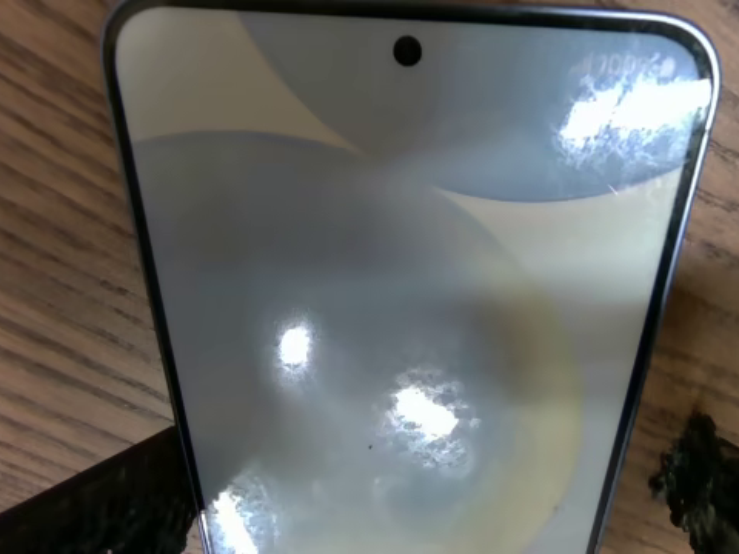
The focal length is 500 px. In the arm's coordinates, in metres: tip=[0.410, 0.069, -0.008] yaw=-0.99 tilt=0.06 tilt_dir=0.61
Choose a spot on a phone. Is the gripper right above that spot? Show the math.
Phone: pixel (411, 166)
Where the gripper would land: (441, 454)
Offset right in the picture ~ -0.005 m
Offset up in the picture ~ 0.056 m
Picture right, in the arm's axes = (cos(yaw), sin(yaw)) = (cos(-0.99), sin(-0.99)) = (0.549, -0.836)
Picture up, in the arm's axes = (-sin(yaw), cos(yaw)) = (0.836, 0.549)
Move = offset right * picture right + offset up * picture up = -0.005 * (0.549, -0.836) + 0.056 * (0.836, 0.549) = (0.044, 0.035) m
Goal = tip + move = (0.410, 0.069) + (0.044, 0.035) = (0.454, 0.104) m
Distance to move = sqrt(0.044**2 + 0.035**2) = 0.056 m
Lined up (within 0.02 m)? 0.056 >= 0.02, so no
